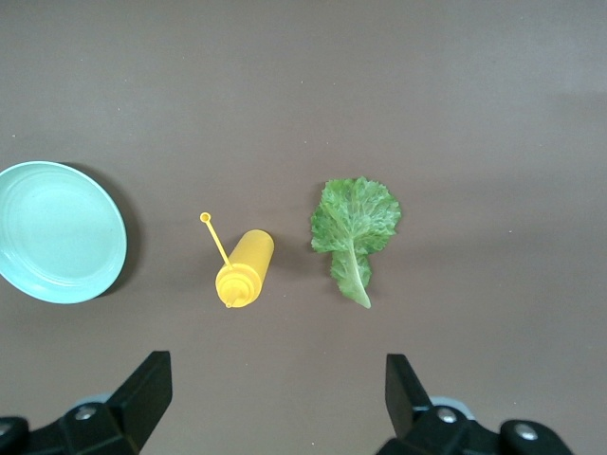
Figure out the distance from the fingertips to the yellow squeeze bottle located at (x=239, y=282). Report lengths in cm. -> About 20.6 cm from the yellow squeeze bottle located at (x=239, y=282).
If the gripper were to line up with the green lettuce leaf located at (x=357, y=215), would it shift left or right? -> Right.
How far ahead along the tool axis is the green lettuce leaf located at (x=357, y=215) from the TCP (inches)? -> Looks like 12.8 in.
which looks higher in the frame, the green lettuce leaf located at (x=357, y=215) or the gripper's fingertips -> The green lettuce leaf located at (x=357, y=215) is higher in the frame.
